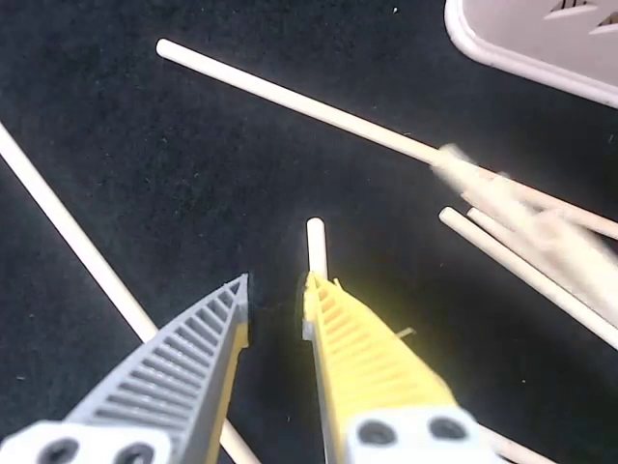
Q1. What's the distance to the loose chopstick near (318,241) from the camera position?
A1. The camera is 15.1 cm from the loose chopstick near (318,241).

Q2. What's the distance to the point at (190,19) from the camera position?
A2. The camera is 16.1 cm from the point at (190,19).

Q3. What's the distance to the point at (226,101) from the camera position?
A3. The camera is 15.7 cm from the point at (226,101).

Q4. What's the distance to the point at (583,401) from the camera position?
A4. The camera is 14.8 cm from the point at (583,401).

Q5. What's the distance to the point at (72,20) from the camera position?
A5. The camera is 15.7 cm from the point at (72,20).

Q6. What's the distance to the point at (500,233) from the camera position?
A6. The camera is 15.4 cm from the point at (500,233).

